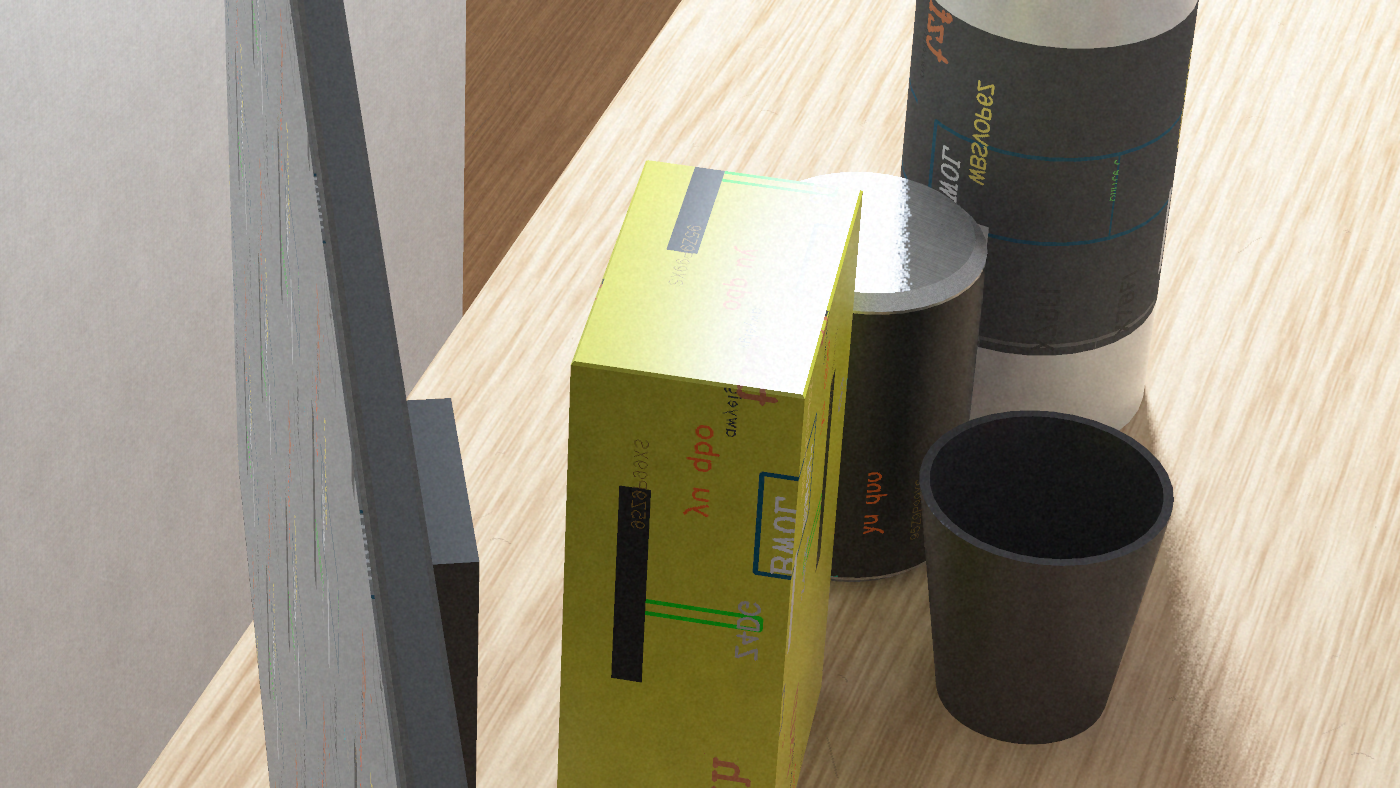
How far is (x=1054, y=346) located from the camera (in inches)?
49.11

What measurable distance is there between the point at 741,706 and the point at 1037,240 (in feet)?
0.779

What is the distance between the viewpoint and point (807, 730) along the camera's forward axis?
1.145 m

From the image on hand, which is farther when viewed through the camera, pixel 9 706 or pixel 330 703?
pixel 9 706

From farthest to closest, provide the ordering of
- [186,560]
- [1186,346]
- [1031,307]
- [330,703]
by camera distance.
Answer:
1. [186,560]
2. [1186,346]
3. [1031,307]
4. [330,703]

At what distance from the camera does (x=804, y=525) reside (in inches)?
40.87

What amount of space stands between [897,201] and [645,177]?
0.478ft

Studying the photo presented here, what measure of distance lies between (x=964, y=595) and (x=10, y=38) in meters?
0.604

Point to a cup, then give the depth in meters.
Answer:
(1029, 613), 1.116 meters

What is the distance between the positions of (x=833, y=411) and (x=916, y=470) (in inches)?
4.72

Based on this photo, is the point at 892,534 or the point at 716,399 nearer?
the point at 716,399

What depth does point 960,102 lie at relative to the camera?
1207 millimetres

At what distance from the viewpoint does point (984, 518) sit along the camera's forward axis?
1171mm

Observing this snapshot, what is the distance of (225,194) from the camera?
183.7 centimetres

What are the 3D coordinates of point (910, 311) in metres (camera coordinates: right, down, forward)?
(0.062, -0.024, 1.151)

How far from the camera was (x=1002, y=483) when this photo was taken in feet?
3.833

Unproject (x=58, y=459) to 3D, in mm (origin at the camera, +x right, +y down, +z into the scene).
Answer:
(-284, 29, 1716)

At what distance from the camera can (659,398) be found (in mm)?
996
